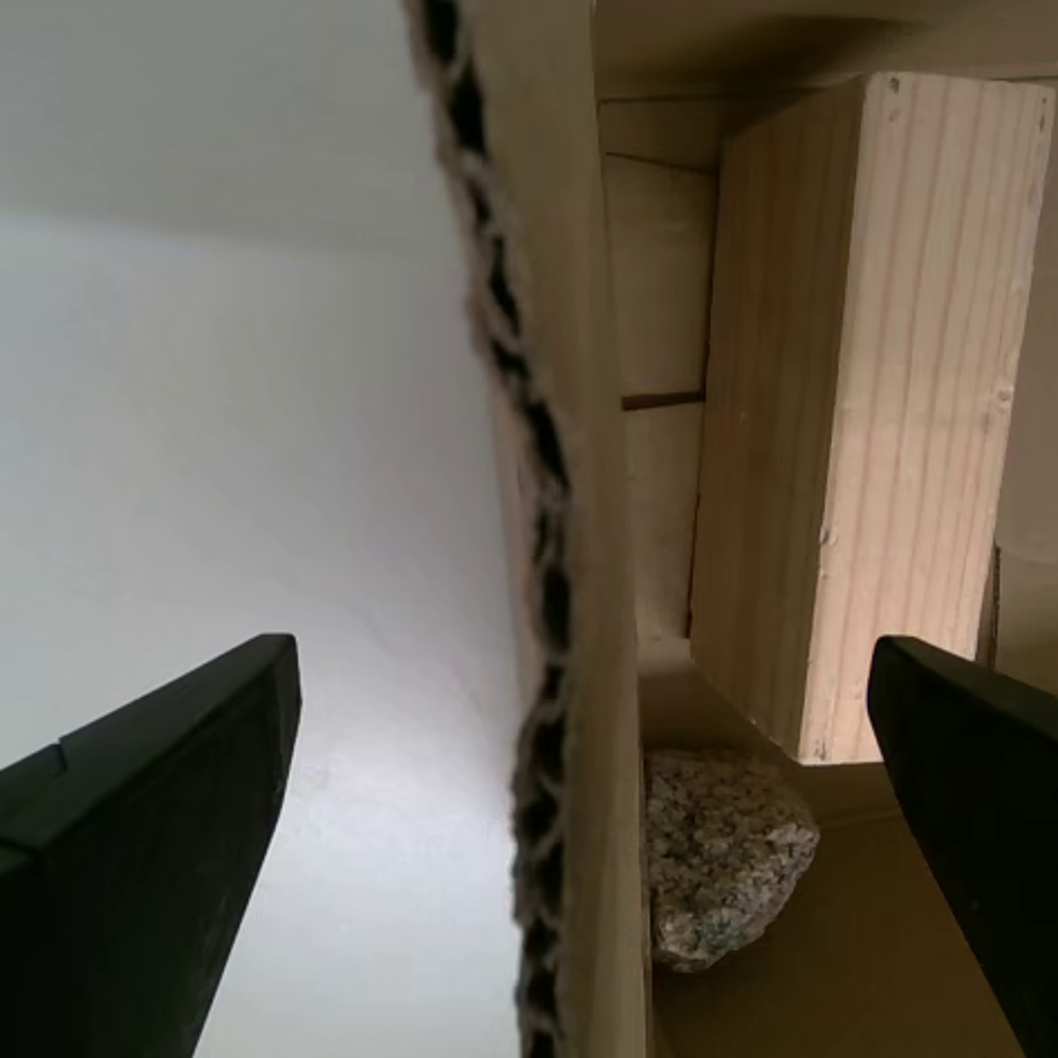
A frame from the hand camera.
Question: How long is the wooden block at (882,200), as best you can tell?
Answer: 12.2 cm

Question: Of the two, the rock and the wooden block at (882,200), which one is farther back?
Answer: the rock

Question: To grasp the wooden block at (882,200), what opening width is needed?
Answer: 6.4 cm

